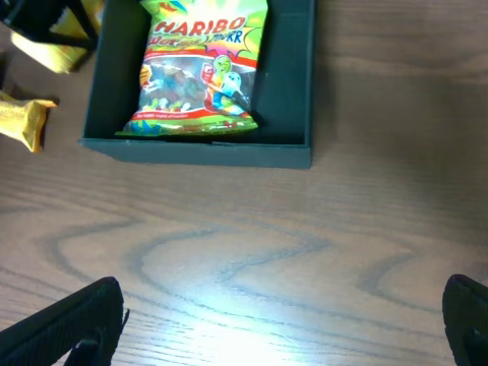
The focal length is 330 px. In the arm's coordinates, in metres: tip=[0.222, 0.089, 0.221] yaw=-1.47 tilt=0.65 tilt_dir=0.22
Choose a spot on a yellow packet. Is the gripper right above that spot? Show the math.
Yellow packet: at (8, 116)
Where the gripper would land: (301, 267)
Offset right in the picture ≈ -0.305 m
Offset up in the picture ≈ 0.152 m
Picture right, in the arm's axes = (cos(yaw), sin(yaw)) = (cos(-1.47), sin(-1.47)) = (0.101, -0.995)
Picture up, in the arm's axes = (-sin(yaw), cos(yaw)) = (0.995, 0.101)
Move = offset right * picture right + offset up * picture up = -0.305 * (0.101, -0.995) + 0.152 * (0.995, 0.101) = (0.120, 0.319) m
Goal = tip + move = (0.222, 0.089) + (0.120, 0.319) = (0.342, 0.408) m
Length of the move = sqrt(0.120^2 + 0.319^2) = 0.341 m
Lined up (within 0.02 m)? 0.341 >= 0.02, so no
